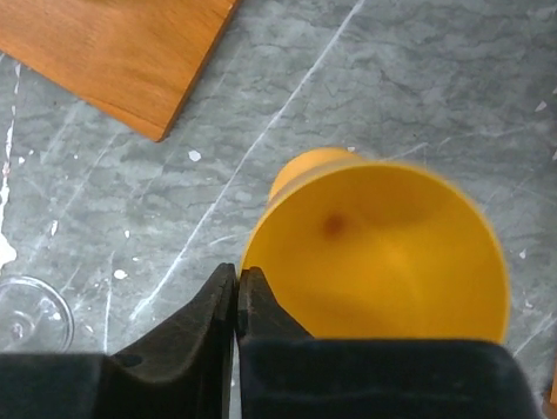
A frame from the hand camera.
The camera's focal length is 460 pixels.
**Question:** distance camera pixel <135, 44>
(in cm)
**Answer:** About 25.6 cm.

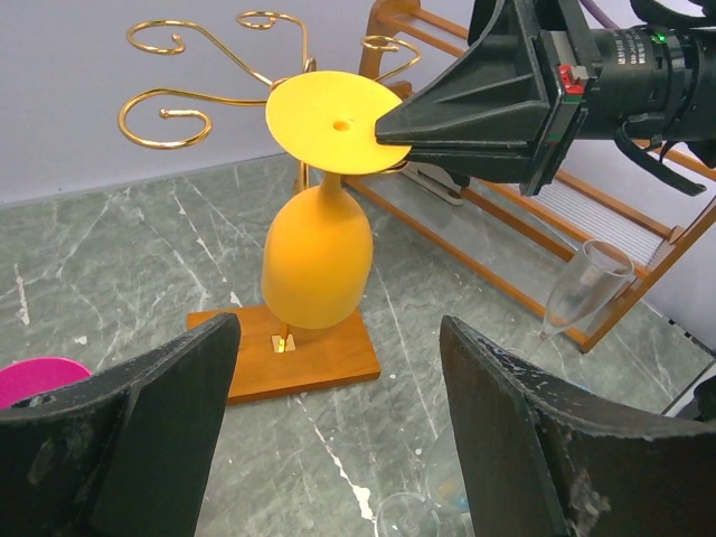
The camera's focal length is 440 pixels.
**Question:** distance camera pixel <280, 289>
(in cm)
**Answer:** About 30.7 cm.

